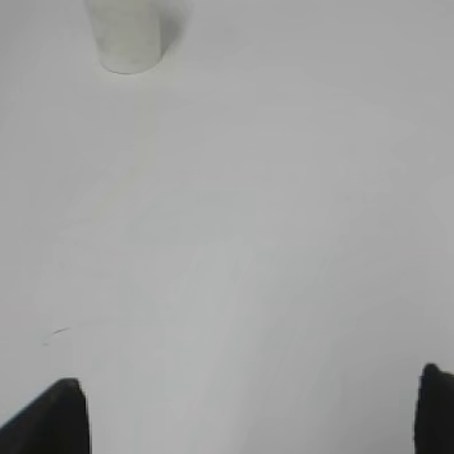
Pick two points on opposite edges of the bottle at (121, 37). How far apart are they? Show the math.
Actual span ≈ 5.3 cm
Opposite edges: (95, 37), (160, 37)
Span in pixels = 160 - 95 = 65 px
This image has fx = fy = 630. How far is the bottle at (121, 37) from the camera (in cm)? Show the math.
Depth = focal length × actual span / span in pixels = 630 × 5.3 / 65 = 51.4 cm
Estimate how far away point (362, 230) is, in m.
0.429
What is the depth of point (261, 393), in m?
0.358
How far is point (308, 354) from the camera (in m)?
0.373
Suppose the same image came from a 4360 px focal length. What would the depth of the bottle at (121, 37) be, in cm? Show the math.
Depth = focal length × actual span / span in pixels = 4360 × 5.3 / 65 = 355.5 cm
